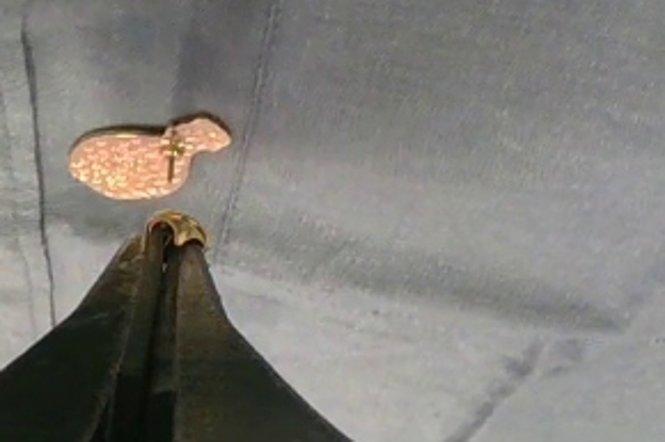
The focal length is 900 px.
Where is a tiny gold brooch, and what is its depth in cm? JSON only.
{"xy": [152, 156], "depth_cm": 16.5}
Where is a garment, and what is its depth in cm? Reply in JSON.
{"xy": [567, 8], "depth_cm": 12.6}
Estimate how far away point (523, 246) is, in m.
0.173
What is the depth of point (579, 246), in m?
0.170
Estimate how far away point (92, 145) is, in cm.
16.3
